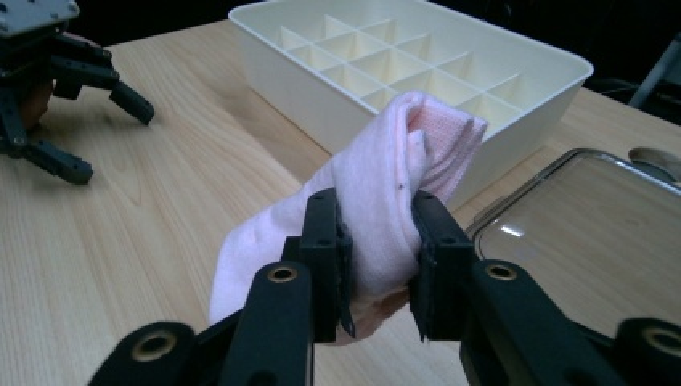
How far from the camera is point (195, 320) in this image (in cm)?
20.6

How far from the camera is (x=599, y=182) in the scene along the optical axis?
11.64 inches

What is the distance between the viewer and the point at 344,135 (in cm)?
27.4

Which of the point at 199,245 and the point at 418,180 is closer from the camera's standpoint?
the point at 418,180

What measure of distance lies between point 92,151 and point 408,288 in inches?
13.30

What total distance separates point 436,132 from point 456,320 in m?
0.05

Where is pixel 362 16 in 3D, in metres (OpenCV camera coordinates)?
(0.028, -0.225, 0.446)

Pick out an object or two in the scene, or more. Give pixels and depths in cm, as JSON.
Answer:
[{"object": "pink cloth", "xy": [386, 185], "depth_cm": 8.0}]

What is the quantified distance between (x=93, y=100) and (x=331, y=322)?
1.381 ft

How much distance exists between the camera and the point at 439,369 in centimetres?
19.0

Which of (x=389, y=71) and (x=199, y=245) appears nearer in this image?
(x=199, y=245)

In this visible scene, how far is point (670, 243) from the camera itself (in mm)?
251

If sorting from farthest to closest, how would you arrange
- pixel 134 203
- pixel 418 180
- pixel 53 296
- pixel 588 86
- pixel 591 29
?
pixel 588 86 > pixel 591 29 > pixel 134 203 > pixel 53 296 > pixel 418 180

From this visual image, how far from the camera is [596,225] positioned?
0.858ft

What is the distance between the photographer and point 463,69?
36.3 centimetres

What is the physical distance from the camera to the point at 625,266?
237 mm

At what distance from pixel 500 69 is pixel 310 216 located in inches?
12.98

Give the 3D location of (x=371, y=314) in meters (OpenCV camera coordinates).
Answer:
(0.008, 0.032, 0.092)
